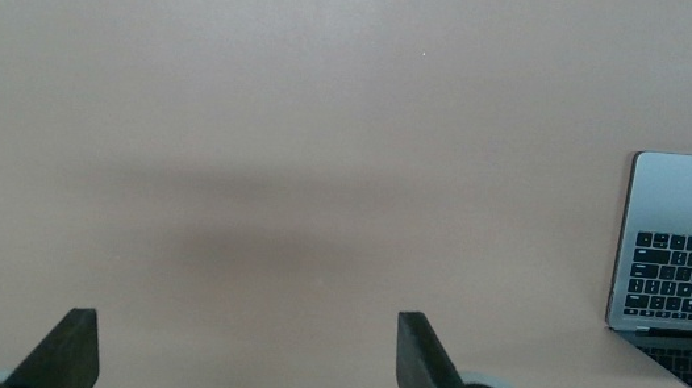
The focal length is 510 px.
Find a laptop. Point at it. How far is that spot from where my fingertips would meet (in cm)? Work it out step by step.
Where the fingertips would meet: pixel (249, 322), depth ~ 16.4 cm
Laptop: pixel (653, 301), depth ~ 58.2 cm
Ahead = object depth - fingertip depth = 58.2 - 16.4 = 41.8 cm
Right of the fingertips ~ 43.8 cm
Down from the fingertips ~ 13.7 cm
Distance = sqrt(ahead**2 + right**2 + down**2) = sqrt(41.8**2 + 43.8**2 + 13.7**2) = 62.1 cm
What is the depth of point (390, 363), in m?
0.59
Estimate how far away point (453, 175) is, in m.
0.57
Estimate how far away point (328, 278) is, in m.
0.58
